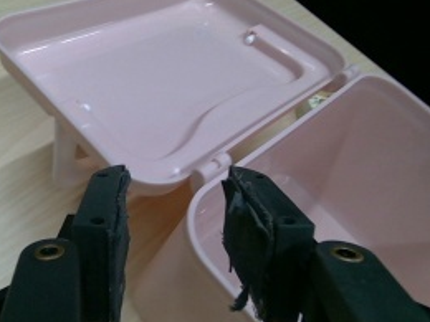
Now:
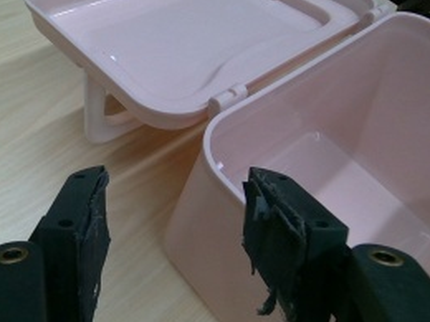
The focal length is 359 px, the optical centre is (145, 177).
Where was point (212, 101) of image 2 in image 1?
[196, 172]
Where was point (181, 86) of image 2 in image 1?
[158, 142]
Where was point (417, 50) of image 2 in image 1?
[383, 108]
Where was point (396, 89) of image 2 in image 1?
[362, 143]
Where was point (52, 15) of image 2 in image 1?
[18, 54]
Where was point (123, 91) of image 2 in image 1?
[98, 152]
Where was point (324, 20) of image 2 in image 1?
[298, 73]
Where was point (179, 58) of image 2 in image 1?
[156, 109]
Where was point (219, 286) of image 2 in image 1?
out of view
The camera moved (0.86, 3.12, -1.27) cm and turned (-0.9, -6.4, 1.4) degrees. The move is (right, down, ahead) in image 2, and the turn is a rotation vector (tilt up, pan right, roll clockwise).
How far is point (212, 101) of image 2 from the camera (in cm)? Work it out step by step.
In image 1: (196, 172)
Lens distortion: small
With the camera's turn undone = (196, 172) rotated by (0.9, 6.4, -1.4) degrees = (238, 164)
Disparity in y = 164 - 101 = 63 px
Pixels from centre = 164 - 177 = -13 px
Depth = (focal length * move down - pixels from centre * move ahead) / disparity = (359 * 3.12 - (-13) * (-1.27)) / 63 = (1120.08 - 16.51) / 63 = 1103.57 / 63 = 17.5 cm
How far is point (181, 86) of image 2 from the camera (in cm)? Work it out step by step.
In image 1: (158, 142)
Lens distortion: small
With the camera's turn undone = (158, 142) rotated by (0.9, 6.4, -1.4) degrees = (198, 135)
Disparity in y = 135 - 86 = 49 px
Pixels from centre = 135 - 177 = -42 px
Depth = (focal length * move down - pixels from centre * move ahead) / disparity = (359 * 3.12 - (-42) * (-1.27)) / 49 = (1120.08 - 53.34) / 49 = 1066.74 / 49 = 21.8 cm
